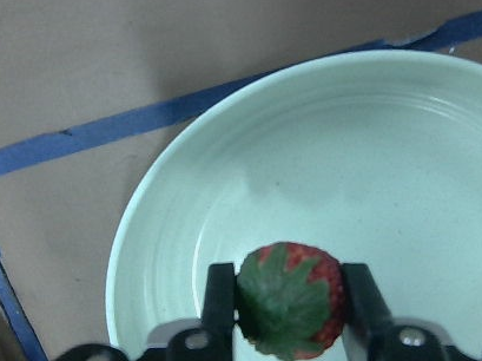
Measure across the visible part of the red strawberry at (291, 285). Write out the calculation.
Real span: about 3.1 cm
Edge pixels: (291, 242), (291, 360)
Span in the image = 360 - 242 = 118 px
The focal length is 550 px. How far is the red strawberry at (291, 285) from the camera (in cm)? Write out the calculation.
Distance = focal length * real span / span in the image = 550 * 3.1 / 118 = 14.4 cm
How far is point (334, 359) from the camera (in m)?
0.24
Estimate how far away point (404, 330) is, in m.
0.11
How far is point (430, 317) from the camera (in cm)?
23.1
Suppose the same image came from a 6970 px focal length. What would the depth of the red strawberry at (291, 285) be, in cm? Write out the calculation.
Distance = focal length * real span / span in the image = 6970 * 3.1 / 118 = 183.1 cm
